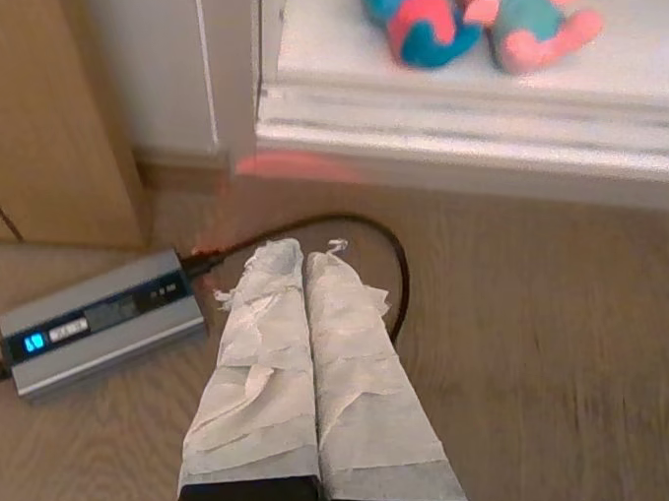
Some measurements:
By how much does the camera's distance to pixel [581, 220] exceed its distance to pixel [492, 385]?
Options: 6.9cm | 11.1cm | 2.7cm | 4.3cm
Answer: 11.1cm
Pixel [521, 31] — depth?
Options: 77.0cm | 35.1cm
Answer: 77.0cm
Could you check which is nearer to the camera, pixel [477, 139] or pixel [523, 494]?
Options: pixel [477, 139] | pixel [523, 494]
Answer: pixel [523, 494]
